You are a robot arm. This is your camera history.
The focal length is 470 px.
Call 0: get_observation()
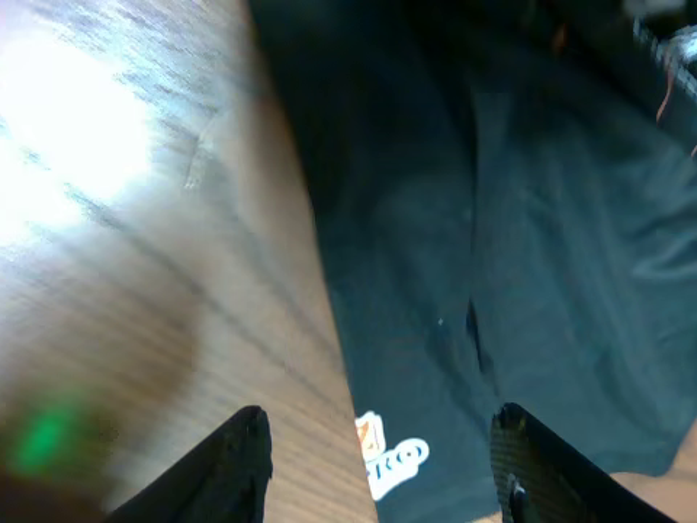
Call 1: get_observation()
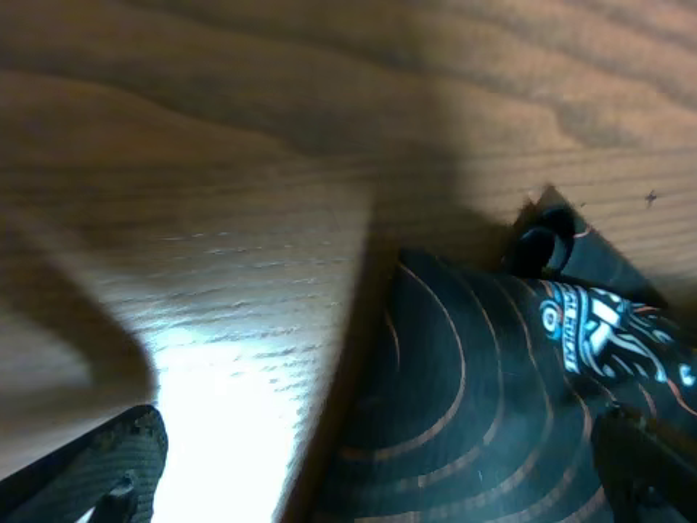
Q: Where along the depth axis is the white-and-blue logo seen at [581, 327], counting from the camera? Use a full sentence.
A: The white-and-blue logo seen at [581, 327] has a depth from the camera of 135 mm.
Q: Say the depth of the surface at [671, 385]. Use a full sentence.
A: Seen from the camera, the surface at [671, 385] lies at a depth of 146 mm.
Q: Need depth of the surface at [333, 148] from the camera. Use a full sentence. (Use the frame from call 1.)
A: The camera's distance to the surface at [333, 148] comes out to 107 mm.
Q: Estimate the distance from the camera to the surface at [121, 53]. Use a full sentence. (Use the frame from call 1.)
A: From where the picture was taken, the surface at [121, 53] is about 87 mm away.
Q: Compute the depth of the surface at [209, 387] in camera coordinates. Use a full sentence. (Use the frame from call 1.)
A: The surface at [209, 387] has a depth from the camera of 109 mm.
